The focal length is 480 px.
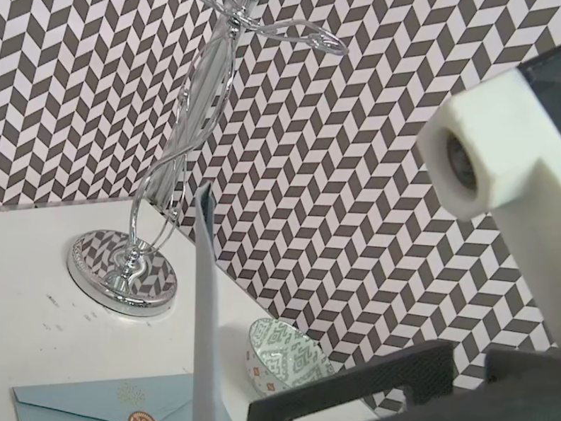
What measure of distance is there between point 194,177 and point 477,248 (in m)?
0.45

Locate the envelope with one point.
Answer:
(205, 374)

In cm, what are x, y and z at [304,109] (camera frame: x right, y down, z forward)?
(3.0, -14.0, 76.0)

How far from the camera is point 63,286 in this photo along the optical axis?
51.6 centimetres

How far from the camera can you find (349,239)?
74.3 cm

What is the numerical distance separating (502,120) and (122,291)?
477 mm

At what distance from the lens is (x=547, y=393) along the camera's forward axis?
102 mm

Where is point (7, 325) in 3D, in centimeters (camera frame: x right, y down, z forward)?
(-27.3, 10.9, 42.5)

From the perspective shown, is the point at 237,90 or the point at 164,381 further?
the point at 237,90

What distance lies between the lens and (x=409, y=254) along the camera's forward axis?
27.86 inches

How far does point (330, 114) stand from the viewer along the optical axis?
745 millimetres

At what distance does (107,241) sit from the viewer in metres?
0.59

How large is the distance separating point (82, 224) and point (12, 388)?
0.30 metres

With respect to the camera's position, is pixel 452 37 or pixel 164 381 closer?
pixel 164 381

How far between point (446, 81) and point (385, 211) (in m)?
0.17

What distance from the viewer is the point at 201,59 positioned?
30.82 inches

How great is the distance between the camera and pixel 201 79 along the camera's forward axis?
0.79 meters

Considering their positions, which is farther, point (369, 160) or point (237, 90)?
point (237, 90)
